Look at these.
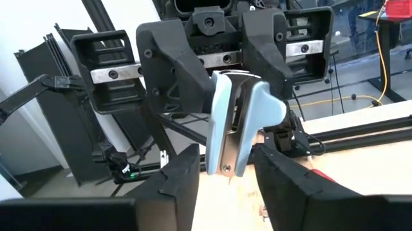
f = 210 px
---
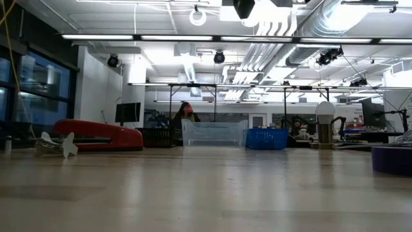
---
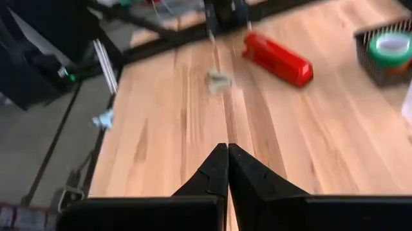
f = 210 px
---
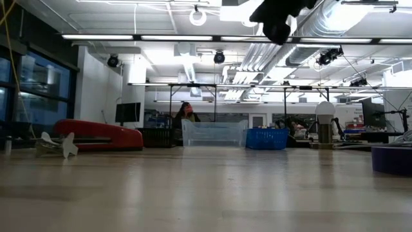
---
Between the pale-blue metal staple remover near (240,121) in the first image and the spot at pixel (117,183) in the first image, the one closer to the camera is the pale-blue metal staple remover near (240,121) in the first image.
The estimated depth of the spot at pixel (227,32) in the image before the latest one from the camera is 23.2 inches.
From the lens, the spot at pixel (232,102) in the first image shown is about 3.6 inches away.
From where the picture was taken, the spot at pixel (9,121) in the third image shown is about 98.8 inches away.
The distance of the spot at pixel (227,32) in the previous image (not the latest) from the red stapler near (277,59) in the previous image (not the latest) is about 9.1 inches.
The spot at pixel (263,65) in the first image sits 3.9 inches from the camera.
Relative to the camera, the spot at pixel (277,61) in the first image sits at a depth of 3.7 inches.
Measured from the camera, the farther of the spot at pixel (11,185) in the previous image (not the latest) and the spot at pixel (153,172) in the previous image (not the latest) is the spot at pixel (11,185) in the previous image (not the latest).
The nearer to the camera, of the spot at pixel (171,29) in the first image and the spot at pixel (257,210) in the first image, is the spot at pixel (171,29) in the first image.
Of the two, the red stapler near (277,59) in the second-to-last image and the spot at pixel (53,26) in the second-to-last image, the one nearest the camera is the red stapler near (277,59) in the second-to-last image.
